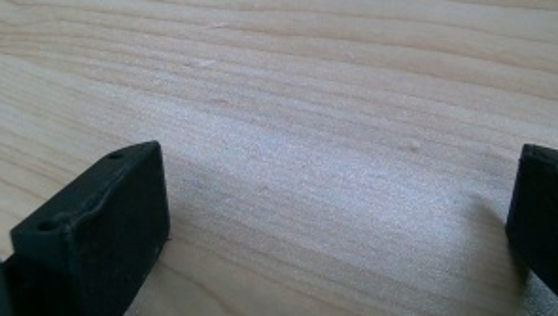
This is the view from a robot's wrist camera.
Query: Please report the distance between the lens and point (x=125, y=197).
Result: 71 millimeters
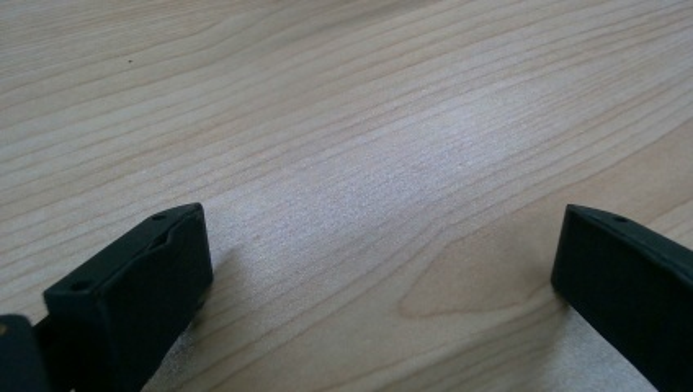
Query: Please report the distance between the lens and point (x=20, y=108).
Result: 122 millimeters
